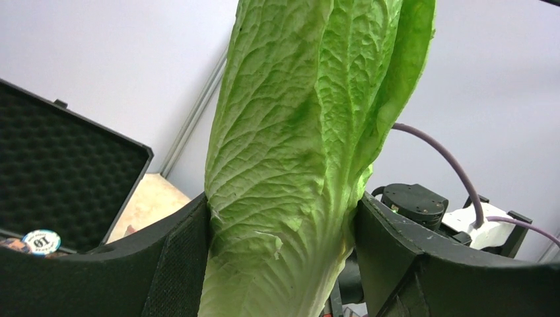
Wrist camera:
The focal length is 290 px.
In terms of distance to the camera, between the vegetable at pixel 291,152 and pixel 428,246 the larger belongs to the vegetable at pixel 291,152.
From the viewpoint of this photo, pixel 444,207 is 27.1 centimetres away.
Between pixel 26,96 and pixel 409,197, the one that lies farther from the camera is pixel 26,96.
